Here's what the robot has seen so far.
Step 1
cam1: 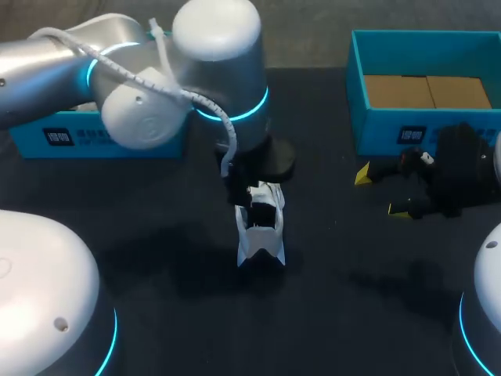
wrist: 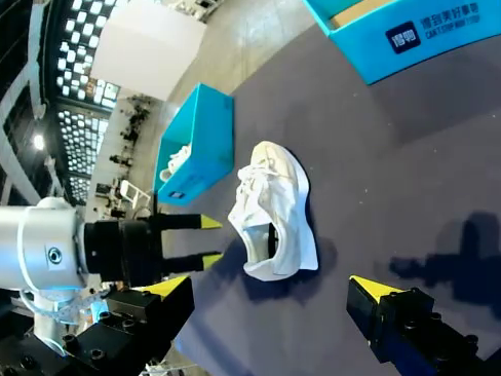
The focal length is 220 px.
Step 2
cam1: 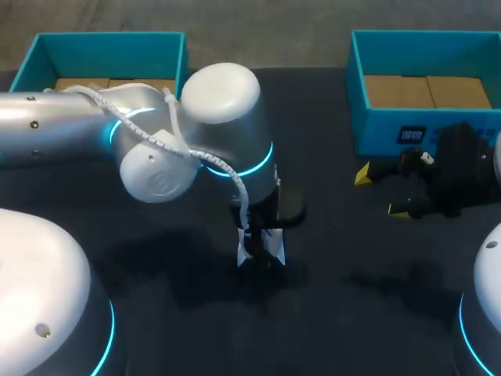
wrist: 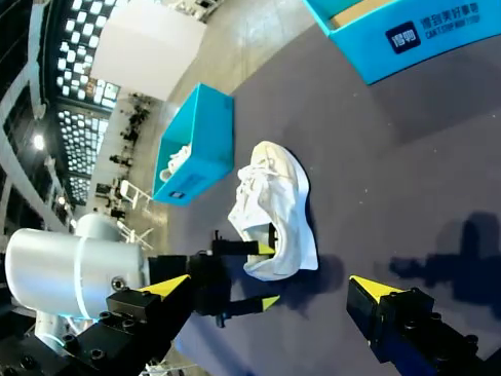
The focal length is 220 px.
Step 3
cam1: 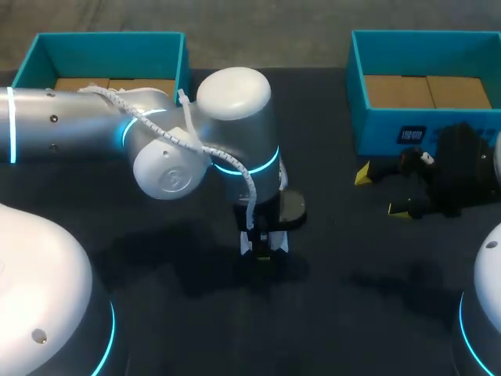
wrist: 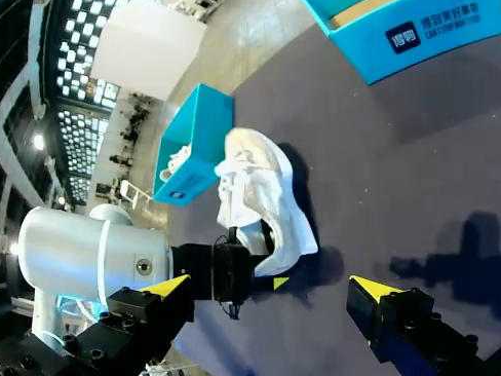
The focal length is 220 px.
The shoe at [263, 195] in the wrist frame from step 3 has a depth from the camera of 33.5 cm.
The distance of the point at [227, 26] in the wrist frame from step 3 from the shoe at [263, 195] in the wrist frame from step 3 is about 512.1 cm.
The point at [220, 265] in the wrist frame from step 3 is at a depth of 23.2 cm.
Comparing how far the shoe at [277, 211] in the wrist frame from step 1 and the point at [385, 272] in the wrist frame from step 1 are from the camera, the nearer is the point at [385, 272] in the wrist frame from step 1.
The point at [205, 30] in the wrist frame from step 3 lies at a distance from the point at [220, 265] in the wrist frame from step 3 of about 709.2 cm.
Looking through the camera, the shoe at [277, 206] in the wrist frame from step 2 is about 34.6 cm away.
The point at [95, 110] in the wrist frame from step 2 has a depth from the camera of 594.7 cm.
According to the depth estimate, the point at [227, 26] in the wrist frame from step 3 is 386.0 cm from the camera.
